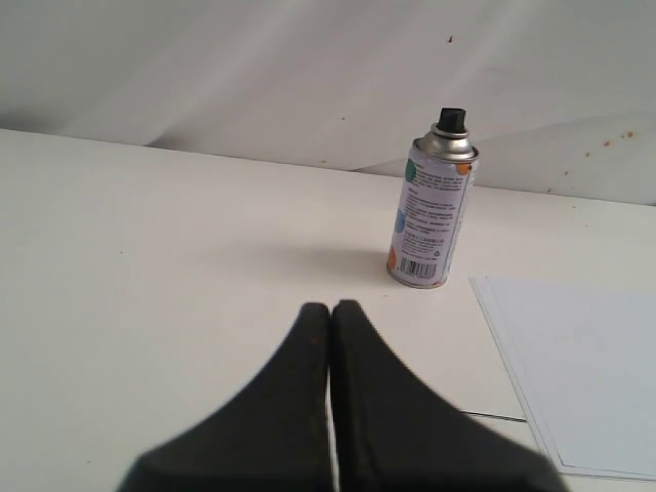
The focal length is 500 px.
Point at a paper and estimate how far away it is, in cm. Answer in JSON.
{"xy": [585, 368], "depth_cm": 40.5}
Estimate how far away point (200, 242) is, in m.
0.512
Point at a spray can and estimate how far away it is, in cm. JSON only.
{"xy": [431, 216], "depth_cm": 44.9}
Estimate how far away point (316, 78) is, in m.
0.652
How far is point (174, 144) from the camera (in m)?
0.719
